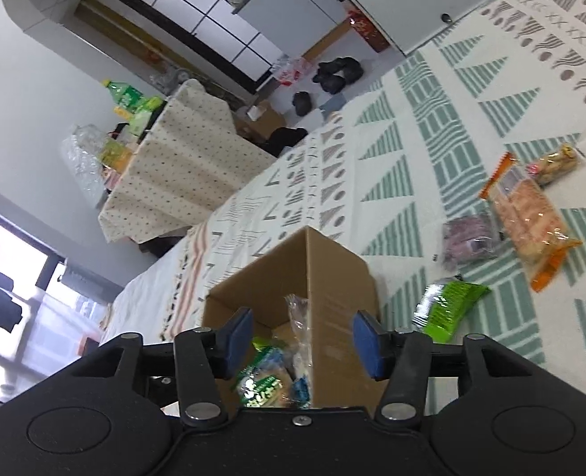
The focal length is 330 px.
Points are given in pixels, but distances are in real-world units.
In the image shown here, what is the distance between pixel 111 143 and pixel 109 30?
2.685 metres

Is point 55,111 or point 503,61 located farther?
point 55,111

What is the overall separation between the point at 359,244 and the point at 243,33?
3015 mm

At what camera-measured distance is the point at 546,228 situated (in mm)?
165

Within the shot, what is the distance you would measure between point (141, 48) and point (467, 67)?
325.7 centimetres

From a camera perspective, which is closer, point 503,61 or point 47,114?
point 503,61

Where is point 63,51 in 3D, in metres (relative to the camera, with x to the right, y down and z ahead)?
(-1.233, -0.985, 1.243)

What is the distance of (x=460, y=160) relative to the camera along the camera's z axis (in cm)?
29.2

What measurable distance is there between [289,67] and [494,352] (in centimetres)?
248.3

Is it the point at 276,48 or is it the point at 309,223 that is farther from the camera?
the point at 276,48

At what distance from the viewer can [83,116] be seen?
1.498 m

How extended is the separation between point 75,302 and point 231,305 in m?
2.690

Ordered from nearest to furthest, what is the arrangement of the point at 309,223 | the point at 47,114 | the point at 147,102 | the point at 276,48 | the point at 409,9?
the point at 309,223
the point at 147,102
the point at 409,9
the point at 47,114
the point at 276,48

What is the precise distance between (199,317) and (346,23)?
2.347 metres

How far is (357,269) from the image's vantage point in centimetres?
27.3

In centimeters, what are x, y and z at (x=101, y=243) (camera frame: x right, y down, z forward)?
(-102.0, 3.1, 156.4)

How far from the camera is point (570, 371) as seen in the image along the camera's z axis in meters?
0.133

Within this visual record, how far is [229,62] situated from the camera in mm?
2897

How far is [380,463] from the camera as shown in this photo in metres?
0.043

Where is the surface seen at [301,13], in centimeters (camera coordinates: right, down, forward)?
(5.4, -167.1, 207.4)

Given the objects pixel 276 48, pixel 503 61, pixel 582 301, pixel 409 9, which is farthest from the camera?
pixel 276 48

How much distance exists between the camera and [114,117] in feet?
4.987

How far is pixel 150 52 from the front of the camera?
263.9 cm
